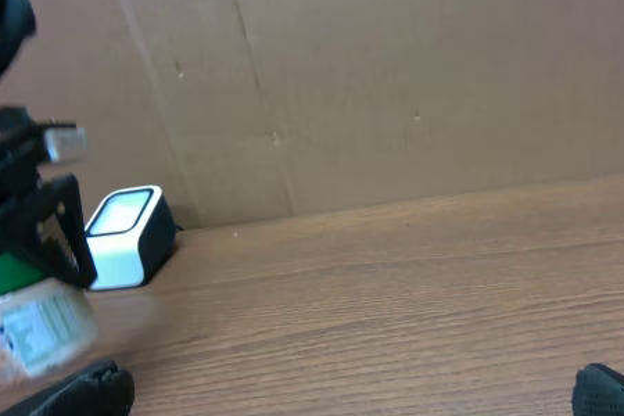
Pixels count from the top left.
find the forward offset of the green lid from the fingertips along the gripper's pointing direction
[cm] Digits only.
16.5
Gripper needs to go left or right to reach the green lid?
left
